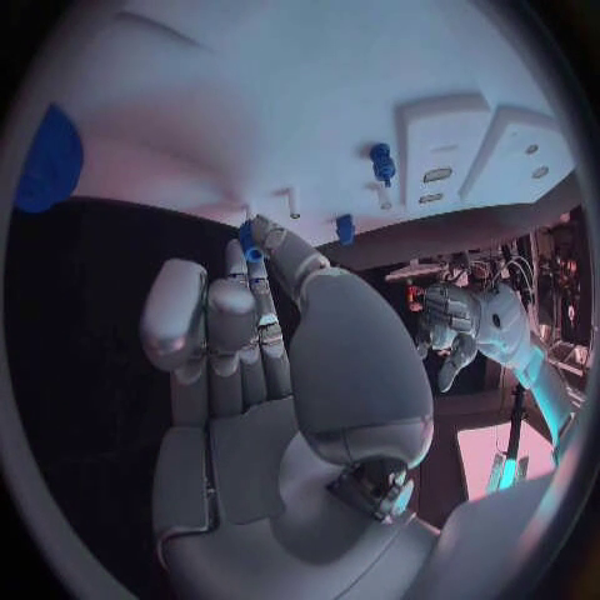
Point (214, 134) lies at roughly 6.3cm from the camera.
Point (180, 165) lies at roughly 7.5cm from the camera.
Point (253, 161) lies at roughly 8.9cm from the camera.
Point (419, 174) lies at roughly 9.0cm from the camera.
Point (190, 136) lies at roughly 6.0cm from the camera.
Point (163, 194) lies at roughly 9.1cm from the camera.
